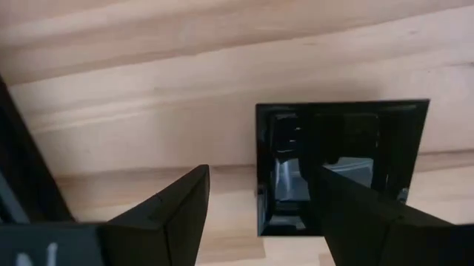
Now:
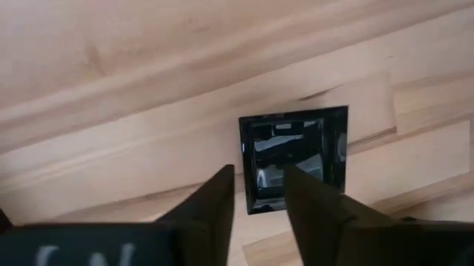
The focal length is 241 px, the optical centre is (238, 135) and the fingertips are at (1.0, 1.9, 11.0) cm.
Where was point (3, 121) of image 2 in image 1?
[53, 33]
